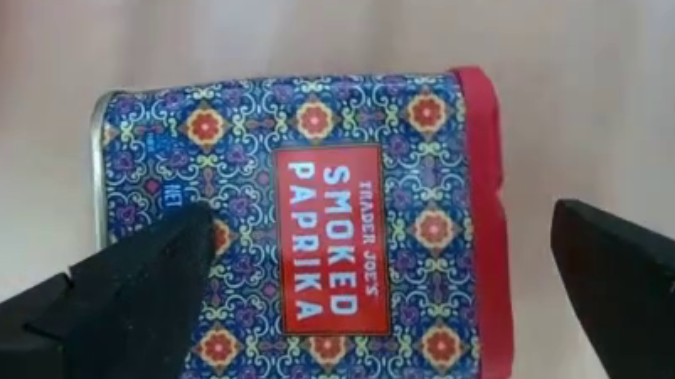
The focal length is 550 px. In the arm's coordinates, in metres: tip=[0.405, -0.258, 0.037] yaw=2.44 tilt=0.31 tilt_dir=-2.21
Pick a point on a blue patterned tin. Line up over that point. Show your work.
Blue patterned tin: pixel (308, 221)
Where the gripper would land: (378, 220)
Gap right in the picture ≈ -0.013 m
Gap up in the picture ≈ 0.000 m
Picture right, in the arm's axes = (cos(yaw), sin(yaw)) = (cos(2.44), sin(2.44)) = (-0.764, 0.645)
Picture up, in the arm's axes = (-sin(yaw), cos(yaw)) = (-0.645, -0.764)
Move = gap right × picture right + gap up × picture up = -0.013 × (-0.764, 0.645) + 0.000 × (-0.645, -0.764) = (0.010, -0.008) m
Goal = tip + move = (0.405, -0.258) + (0.010, -0.008) = (0.415, -0.266) m
Distance to move = √(0.010² + (-0.008)²) = 0.013 m
Lined up already (within 0.02 m)? 0.013 < 0.02, so yes
